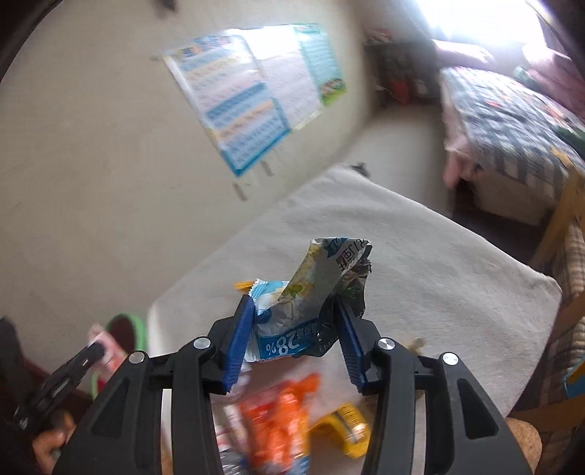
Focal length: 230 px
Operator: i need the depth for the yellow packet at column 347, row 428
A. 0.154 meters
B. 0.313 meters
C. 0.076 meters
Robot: A.
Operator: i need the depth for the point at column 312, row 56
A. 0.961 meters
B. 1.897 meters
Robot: A.
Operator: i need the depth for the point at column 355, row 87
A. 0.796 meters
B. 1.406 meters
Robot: B.
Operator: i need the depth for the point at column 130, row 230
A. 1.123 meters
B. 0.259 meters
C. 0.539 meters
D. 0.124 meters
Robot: C.
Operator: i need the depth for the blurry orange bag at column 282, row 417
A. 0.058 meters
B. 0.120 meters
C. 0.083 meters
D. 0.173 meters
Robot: D.
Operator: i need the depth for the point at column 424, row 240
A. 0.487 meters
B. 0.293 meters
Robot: B.
